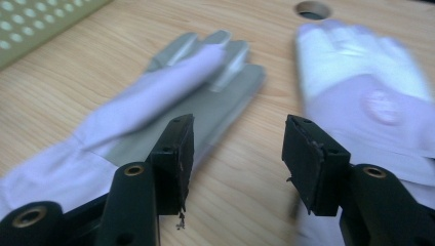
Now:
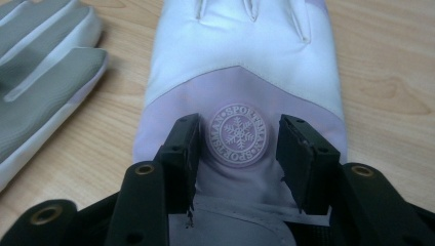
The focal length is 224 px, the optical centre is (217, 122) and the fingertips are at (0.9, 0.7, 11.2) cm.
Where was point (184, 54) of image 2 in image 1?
[332, 70]
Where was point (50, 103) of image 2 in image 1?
[243, 94]
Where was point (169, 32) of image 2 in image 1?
[316, 57]
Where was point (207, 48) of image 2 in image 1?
[348, 68]
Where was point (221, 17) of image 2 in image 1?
[350, 50]
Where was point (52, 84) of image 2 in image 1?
[241, 84]
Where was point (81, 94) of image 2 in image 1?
[255, 92]
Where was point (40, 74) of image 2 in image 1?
[231, 77]
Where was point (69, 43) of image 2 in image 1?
[240, 60]
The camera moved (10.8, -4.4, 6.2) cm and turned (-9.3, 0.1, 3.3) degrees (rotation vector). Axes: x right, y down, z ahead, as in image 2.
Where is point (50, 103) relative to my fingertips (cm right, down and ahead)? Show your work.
Same point in image 1: (243, 94)
Lens distortion: small
With the camera's turn undone = (243, 94) rotated by (9.3, -0.1, -3.3) degrees = (241, 54)
Parallax in x = 241 - 50 = 191 px
Pixels from centre = 241 - 217 = 24 px
Depth = (focal length · move right - pixels from centre · move ahead) / parallax = (224 · 10.8 - 24 · 6.2) / 191 = (2419.2 - 148.8) / 191 = 2270.4 / 191 = 11.9 cm
Right of the camera = (x - centre x) · depth / focal length = (50 - 217) · 11.9 / 224 = -8.9 cm
Down from the camera = (y - centre y) · depth / focal length = (103 - 122) · 11.9 / 224 = -1.0 cm
Offset = (right, down, depth) - fingertips = (-8.9, -1.0, 11.9) - (0.9, 0.7, 11.2) = (-9.8, -1.7, 0.7) cm
Between the fingers? no
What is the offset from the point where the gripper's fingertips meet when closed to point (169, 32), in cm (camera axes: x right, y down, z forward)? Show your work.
Same point in image 1: (316, 57)
Lens distortion: small
With the camera's turn undone = (316, 57) rotated by (9.3, -0.1, -3.3) degrees = (317, 9)
Parallax in x = 317 - 169 = 148 px
Pixels from centre = 317 - 217 = 100 px
Depth = (focal length · move right - pixels from centre · move ahead) / parallax = (224 · 10.8 - 100 · 6.2) / 148 = (2419.2 - 620) / 148 = 1799.2 / 148 = 12.2 cm
Right of the camera = (x - centre x) · depth / focal length = (169 - 217) · 12.2 / 224 = -2.6 cm
Down from the camera = (y - centre y) · depth / focal length = (32 - 122) · 12.2 / 224 = -4.9 cm
Offset = (right, down, depth) - fingertips = (-2.6, -4.9, 12.2) - (0.9, 0.7, 11.2) = (-3.5, -5.6, 1.0) cm
Between the fingers? no
